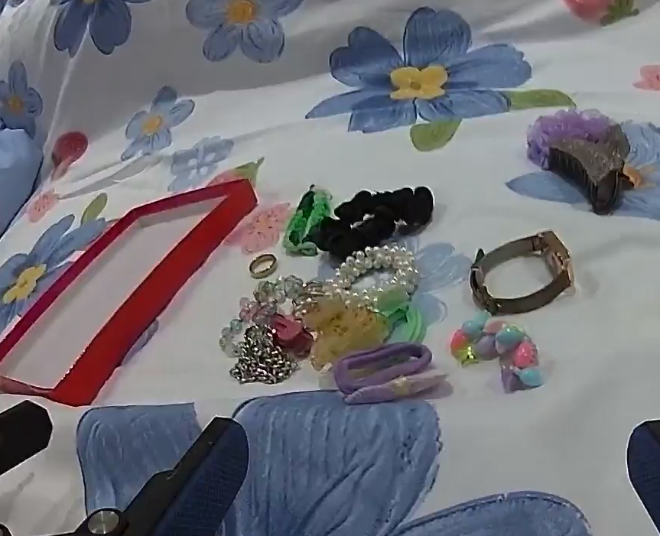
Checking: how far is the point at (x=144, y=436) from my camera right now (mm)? 217
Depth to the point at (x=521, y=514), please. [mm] 140
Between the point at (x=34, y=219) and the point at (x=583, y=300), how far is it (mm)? 840
